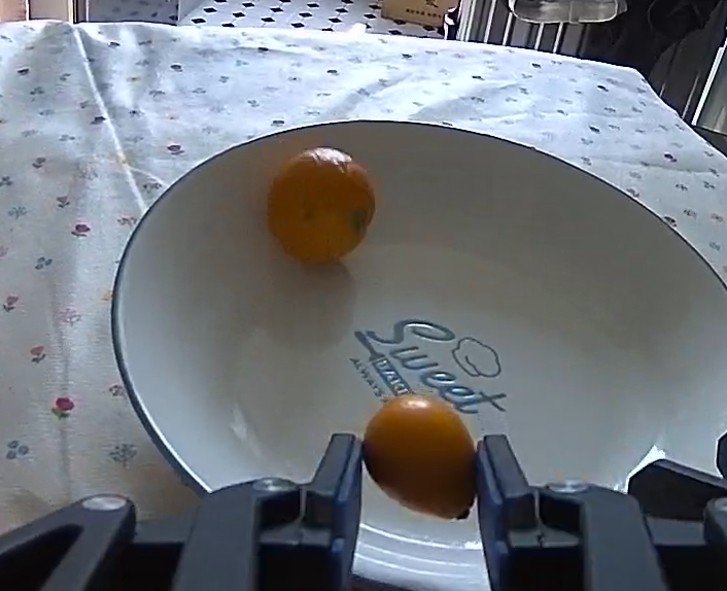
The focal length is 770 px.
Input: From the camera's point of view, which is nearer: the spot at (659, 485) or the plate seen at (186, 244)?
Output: spot at (659, 485)
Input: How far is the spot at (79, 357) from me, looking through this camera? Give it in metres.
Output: 0.238
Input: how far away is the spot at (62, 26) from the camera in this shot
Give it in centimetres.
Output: 42.2
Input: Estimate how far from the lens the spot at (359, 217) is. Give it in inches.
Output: 10.6
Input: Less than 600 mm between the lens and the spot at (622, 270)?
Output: Yes
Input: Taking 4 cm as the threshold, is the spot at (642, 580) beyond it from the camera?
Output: Yes
